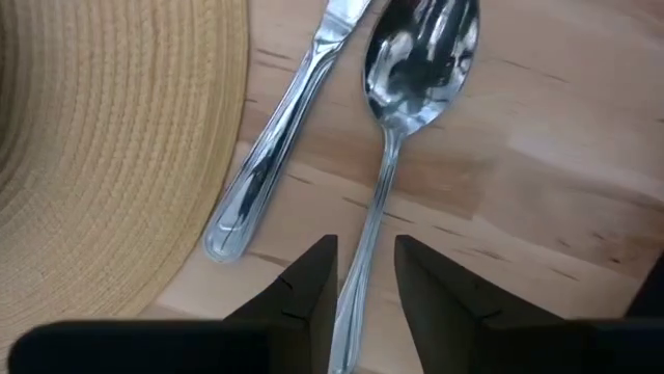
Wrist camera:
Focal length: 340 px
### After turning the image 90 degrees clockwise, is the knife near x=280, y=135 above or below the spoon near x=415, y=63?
above

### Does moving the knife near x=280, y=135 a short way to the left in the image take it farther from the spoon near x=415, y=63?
yes

